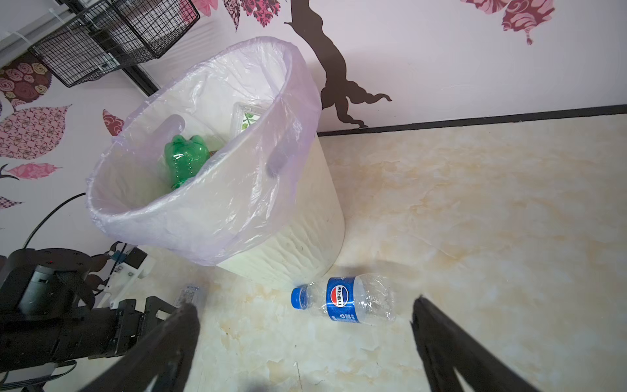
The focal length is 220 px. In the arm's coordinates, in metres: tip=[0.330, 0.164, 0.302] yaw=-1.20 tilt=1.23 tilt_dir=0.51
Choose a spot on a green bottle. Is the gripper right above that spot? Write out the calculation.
Green bottle: pixel (186, 155)
Where the gripper would land: (382, 369)
Offset right in the image: about -0.200 m
Offset up in the image: about 0.227 m
Image right, in the arm's axes = (cos(yaw), sin(yaw)) = (cos(-1.20), sin(-1.20)) = (0.362, -0.932)
Image up, in the arm's axes = (-sin(yaw), cos(yaw)) = (0.932, 0.362)
Move = offset right * image right + offset up * image up = -0.200 * (0.362, -0.932) + 0.227 * (0.932, 0.362) = (0.139, 0.269) m
Goal = tip + move = (0.330, 0.164) + (0.139, 0.269) = (0.469, 0.433) m
Distance to move = sqrt(0.139^2 + 0.269^2) = 0.303 m
Lined up (within 0.02 m)? 0.303 >= 0.02, so no
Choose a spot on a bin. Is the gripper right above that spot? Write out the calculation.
Bin: pixel (253, 218)
Where the gripper would land: (382, 369)
Offset right in the image: about -0.057 m
Offset up in the image: about 0.081 m
Image right, in the arm's axes = (cos(yaw), sin(yaw)) = (cos(-1.20), sin(-1.20)) = (0.362, -0.932)
Image up, in the arm's axes = (-sin(yaw), cos(yaw)) = (0.932, 0.362)
Move = offset right * image right + offset up * image up = -0.057 * (0.362, -0.932) + 0.081 * (0.932, 0.362) = (0.055, 0.082) m
Goal = tip + move = (0.330, 0.164) + (0.055, 0.082) = (0.385, 0.246) m
Distance to move = sqrt(0.055^2 + 0.082^2) = 0.099 m
Lined up (within 0.02 m)? 0.099 >= 0.02, so no
